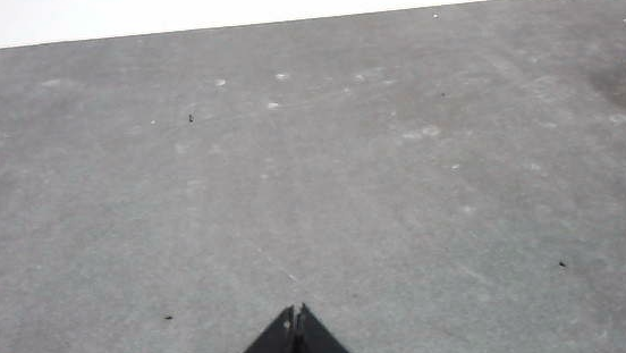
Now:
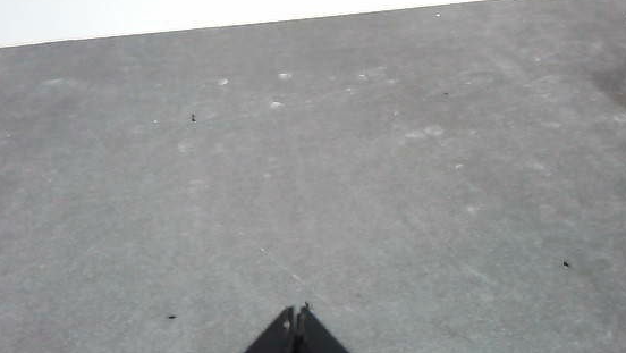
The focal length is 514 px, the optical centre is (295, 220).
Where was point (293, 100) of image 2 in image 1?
[290, 101]
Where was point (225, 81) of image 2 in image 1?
[222, 81]
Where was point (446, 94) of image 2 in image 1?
[443, 95]
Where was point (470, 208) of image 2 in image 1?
[466, 208]
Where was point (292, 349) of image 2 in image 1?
on the gripper
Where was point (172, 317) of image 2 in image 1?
[170, 317]
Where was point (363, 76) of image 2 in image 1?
[360, 77]
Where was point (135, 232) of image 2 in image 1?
[133, 232]
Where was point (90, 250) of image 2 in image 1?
[87, 251]
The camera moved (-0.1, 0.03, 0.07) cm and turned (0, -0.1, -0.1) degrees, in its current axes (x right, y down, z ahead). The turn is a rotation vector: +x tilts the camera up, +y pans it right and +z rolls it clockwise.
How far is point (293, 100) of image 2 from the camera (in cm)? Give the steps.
In image 1: (290, 101)
Lens distortion: small
Without the rotation = (290, 101) rotated by (0, 0.1, 0.1) degrees = (291, 101)
Parallax in x = 291 − 293 = -2 px, too small to triangulate
Estimated depth ≈ 47.9 cm
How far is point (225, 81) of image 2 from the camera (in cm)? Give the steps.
In image 1: (222, 81)
Lens distortion: small
Without the rotation = (222, 81) rotated by (0, 0.1, 0.1) degrees = (223, 81)
Parallax in x = 223 − 225 = -2 px, too small to triangulate
Estimated depth ≈ 52.4 cm
